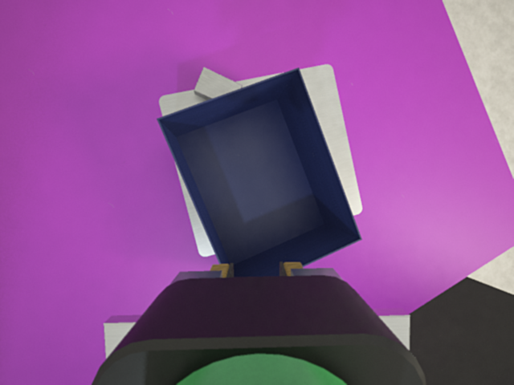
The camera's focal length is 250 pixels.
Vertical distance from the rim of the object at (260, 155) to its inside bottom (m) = 0.10
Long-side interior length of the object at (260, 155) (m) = 0.20
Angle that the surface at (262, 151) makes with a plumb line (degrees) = 90
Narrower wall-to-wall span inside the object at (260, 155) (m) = 0.16
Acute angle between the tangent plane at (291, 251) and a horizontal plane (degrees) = 90
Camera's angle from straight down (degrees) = 9
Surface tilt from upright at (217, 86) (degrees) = 90
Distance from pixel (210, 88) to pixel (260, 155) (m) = 0.11
